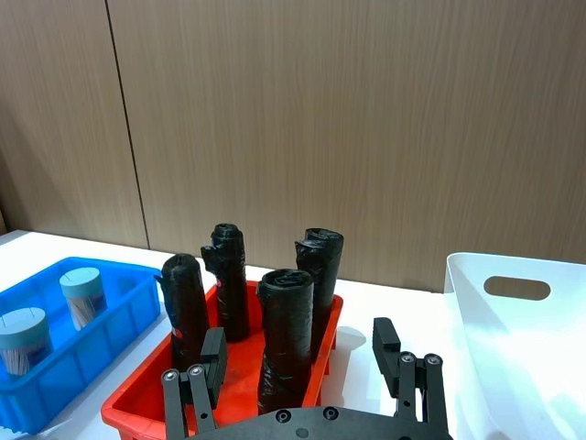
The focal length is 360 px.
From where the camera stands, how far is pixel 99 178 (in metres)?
0.741

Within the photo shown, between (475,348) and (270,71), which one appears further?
(270,71)

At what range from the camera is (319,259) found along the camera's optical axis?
415 mm

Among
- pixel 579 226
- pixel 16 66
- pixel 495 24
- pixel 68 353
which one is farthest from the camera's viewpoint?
pixel 16 66

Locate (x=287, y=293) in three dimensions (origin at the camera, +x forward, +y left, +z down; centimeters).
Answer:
(31.8, 0.3, 6.5)

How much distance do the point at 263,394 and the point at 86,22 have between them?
67.3cm

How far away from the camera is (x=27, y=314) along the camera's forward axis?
408 millimetres

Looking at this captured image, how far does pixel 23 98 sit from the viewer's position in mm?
724

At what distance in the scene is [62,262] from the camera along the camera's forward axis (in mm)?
559

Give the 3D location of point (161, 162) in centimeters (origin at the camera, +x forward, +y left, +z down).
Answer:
(68.3, 24.7, -11.0)

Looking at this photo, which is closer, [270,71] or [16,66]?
[270,71]

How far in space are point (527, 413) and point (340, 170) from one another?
15.50 inches

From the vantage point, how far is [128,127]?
67.8 cm

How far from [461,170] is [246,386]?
41.9 cm

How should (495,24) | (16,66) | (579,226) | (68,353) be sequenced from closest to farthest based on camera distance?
1. (68,353)
2. (495,24)
3. (579,226)
4. (16,66)

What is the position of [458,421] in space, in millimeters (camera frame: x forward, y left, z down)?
(357, -167, 201)

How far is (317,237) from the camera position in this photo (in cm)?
42.0

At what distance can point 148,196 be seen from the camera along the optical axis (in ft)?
2.361

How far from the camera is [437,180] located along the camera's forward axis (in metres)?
0.544

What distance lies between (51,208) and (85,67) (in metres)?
0.341

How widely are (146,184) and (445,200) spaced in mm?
549

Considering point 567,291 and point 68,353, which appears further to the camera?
point 567,291

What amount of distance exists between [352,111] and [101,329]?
17.82 inches
